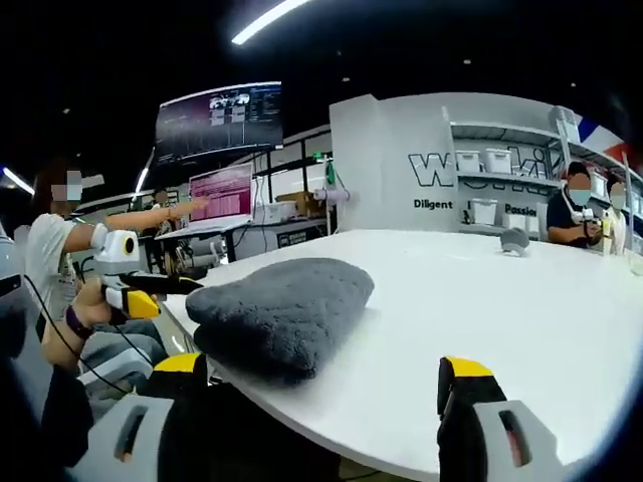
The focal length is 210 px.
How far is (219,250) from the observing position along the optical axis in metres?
2.338

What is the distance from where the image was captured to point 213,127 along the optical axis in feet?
2.228

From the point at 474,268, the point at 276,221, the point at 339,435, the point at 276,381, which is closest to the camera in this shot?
the point at 339,435

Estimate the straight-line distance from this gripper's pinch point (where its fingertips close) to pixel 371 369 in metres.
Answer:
0.081

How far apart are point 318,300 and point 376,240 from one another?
745mm

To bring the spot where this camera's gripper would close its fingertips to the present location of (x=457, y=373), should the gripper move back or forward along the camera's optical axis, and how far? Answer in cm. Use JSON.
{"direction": "back", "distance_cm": 5.3}

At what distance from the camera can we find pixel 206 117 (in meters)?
0.656

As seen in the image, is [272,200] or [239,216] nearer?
[239,216]

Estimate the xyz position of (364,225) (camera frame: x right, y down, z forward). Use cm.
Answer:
(57.0, -47.1, 291.2)

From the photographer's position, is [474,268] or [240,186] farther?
[240,186]

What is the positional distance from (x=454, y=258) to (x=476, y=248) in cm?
21.3

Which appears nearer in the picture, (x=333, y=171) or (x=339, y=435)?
(x=339, y=435)

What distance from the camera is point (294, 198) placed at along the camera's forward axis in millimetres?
3024

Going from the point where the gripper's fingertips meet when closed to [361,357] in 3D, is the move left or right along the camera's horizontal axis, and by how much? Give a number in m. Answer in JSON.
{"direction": "right", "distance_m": 0.027}

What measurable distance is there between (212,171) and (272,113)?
1.211 feet

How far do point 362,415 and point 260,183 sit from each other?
16.533 ft

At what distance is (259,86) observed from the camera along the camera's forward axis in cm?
67.1

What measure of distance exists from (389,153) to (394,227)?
1044mm

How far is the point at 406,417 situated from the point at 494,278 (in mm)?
394

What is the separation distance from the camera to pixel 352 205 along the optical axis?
9.510 ft

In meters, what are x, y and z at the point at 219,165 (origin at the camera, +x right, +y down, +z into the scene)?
(-0.481, -0.435, 0.829)

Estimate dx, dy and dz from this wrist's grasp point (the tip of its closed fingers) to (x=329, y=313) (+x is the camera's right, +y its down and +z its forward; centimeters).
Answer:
(-0.6, -0.3, 7.0)

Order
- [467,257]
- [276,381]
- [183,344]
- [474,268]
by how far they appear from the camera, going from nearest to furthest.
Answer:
[276,381]
[474,268]
[467,257]
[183,344]

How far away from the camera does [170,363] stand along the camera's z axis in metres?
0.076

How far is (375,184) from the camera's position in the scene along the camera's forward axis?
8.837 feet

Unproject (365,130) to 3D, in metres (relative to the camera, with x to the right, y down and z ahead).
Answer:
(0.581, -1.798, 2.521)

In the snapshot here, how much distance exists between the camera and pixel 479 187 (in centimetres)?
199.7
